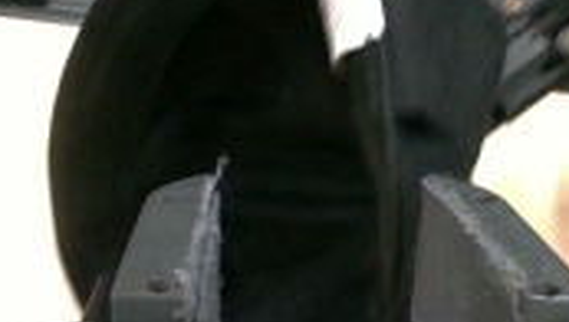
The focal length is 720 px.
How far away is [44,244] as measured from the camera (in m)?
0.346

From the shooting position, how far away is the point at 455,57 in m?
0.170

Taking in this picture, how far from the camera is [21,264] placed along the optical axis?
33.8cm

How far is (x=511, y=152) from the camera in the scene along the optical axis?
39.3 centimetres

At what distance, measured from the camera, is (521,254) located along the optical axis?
82 mm

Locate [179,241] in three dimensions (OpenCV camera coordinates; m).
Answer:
(-0.012, 0.010, 0.083)

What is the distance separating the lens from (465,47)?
176mm

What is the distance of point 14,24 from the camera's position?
459 mm

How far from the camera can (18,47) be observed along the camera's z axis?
17.48 inches

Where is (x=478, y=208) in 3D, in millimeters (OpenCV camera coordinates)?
(25, 6, 94)

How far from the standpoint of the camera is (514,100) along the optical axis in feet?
0.722

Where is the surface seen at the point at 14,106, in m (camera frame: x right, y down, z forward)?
(-0.156, -0.031, 0.409)
